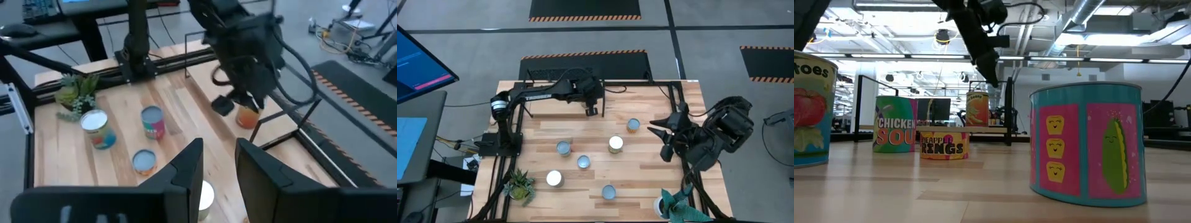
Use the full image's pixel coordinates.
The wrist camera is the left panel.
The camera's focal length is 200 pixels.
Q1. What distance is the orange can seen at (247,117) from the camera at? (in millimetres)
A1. Approx. 572 millimeters

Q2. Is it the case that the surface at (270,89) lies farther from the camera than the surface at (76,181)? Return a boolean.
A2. False

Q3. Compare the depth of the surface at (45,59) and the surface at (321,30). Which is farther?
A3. The surface at (321,30)

